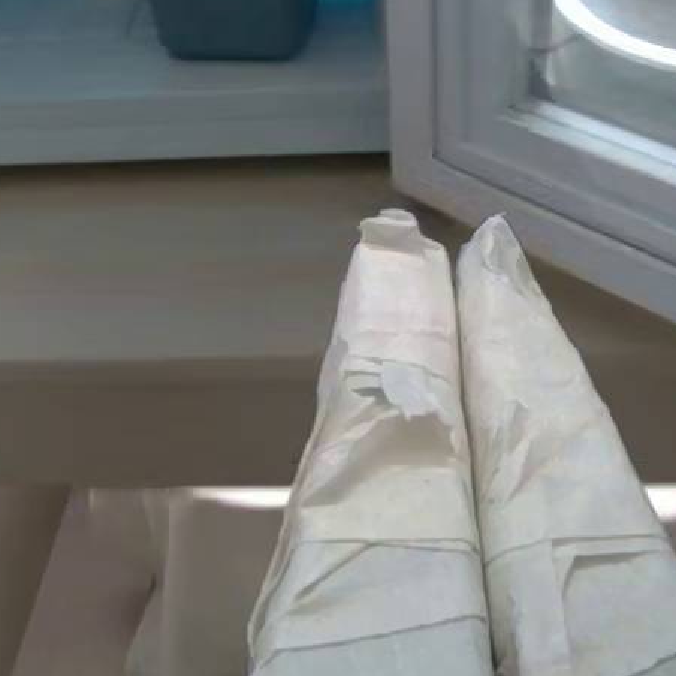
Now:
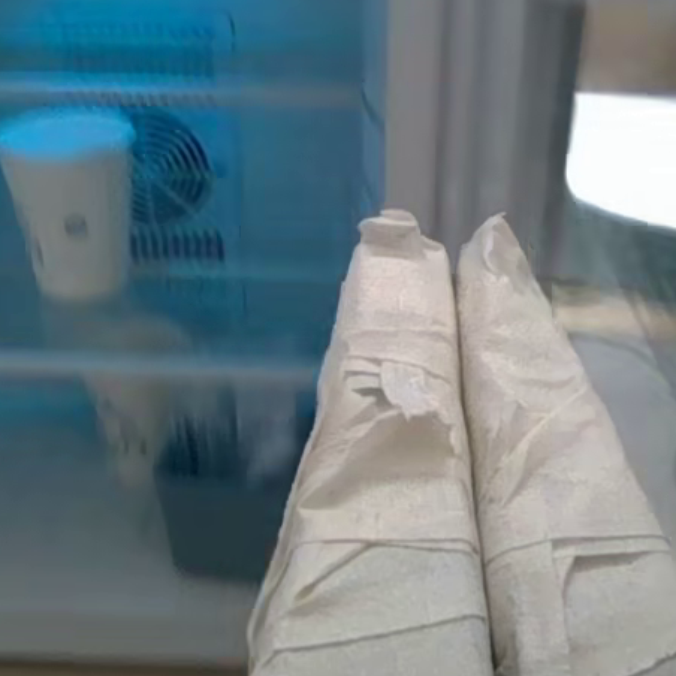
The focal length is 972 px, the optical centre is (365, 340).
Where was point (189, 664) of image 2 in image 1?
[193, 157]
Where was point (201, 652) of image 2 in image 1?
[205, 147]
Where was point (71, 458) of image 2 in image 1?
out of view
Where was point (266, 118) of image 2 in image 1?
out of view
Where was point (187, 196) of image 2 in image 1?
out of view
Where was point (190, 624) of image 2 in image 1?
[184, 103]
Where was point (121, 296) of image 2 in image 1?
out of view
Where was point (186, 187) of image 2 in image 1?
out of view
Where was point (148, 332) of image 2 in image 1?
out of view
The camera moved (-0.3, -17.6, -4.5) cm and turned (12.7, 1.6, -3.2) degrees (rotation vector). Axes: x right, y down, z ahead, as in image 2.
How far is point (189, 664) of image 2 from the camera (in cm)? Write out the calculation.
Same point in image 1: (193, 157)
Lens distortion: small
Without the rotation = (193, 157) rotated by (-12.7, -1.6, 3.2) degrees = (172, 364)
Disparity in y = 364 - 664 = -300 px
Pixels from centre = 364 - 340 = 24 px
Depth = (focal length × move down - pixels from centre × move ahead) / disparity = (972 × (-17.6) - 24 × (-4.5)) / (-300) = (-17107.2 - (-108)) / (-300) = -16999.2 / (-300) = 56.7 cm
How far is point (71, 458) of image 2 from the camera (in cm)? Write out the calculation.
Same point in image 1: out of view, so can't triangulate
Depth by eye ≈ 66.3 cm
